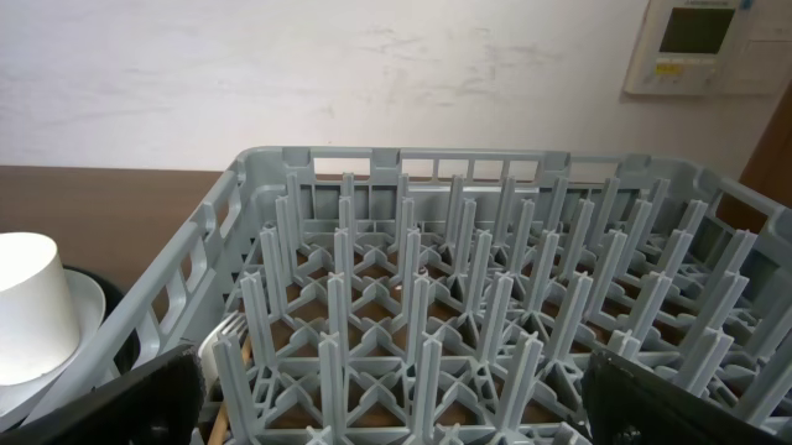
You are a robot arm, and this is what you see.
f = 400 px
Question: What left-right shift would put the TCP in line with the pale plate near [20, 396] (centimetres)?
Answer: 23.7 cm left.

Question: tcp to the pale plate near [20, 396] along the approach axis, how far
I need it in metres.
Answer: 0.111 m.

